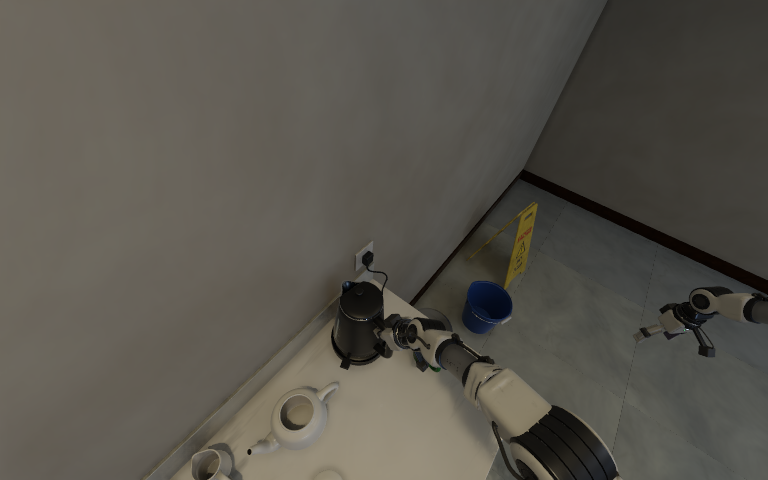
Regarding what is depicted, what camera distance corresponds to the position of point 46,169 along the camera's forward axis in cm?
30.3

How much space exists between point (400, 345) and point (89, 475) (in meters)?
0.603

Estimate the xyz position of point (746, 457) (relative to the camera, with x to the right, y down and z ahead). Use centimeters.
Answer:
(198.4, 119.0, 174.6)

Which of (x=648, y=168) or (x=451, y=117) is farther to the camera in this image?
(x=648, y=168)

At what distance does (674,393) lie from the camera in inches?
76.58

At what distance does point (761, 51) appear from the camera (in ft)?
6.245

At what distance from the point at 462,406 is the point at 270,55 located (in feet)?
3.183

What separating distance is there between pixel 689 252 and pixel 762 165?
0.822 metres

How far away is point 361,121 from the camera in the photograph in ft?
2.164

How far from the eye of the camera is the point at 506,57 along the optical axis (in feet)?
3.801

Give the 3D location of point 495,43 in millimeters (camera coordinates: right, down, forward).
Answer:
(353, -623, 1011)

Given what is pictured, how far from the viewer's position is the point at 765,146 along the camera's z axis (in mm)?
2109

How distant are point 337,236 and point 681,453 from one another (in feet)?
7.463

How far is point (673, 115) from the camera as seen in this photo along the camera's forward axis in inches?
90.62

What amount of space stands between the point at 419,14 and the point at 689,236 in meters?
3.228

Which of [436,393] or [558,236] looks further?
[558,236]

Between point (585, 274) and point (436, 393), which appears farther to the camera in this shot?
point (585, 274)

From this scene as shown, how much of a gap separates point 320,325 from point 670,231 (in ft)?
10.394

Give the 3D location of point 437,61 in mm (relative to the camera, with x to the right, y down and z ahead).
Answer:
(131, -437, 781)

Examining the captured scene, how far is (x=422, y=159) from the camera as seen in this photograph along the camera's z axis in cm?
102.1

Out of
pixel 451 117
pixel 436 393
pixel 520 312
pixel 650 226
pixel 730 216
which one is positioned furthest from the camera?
pixel 650 226

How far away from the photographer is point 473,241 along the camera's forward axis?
263.8cm

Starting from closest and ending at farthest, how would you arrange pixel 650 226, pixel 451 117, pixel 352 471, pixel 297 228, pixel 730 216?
1. pixel 297 228
2. pixel 352 471
3. pixel 451 117
4. pixel 730 216
5. pixel 650 226
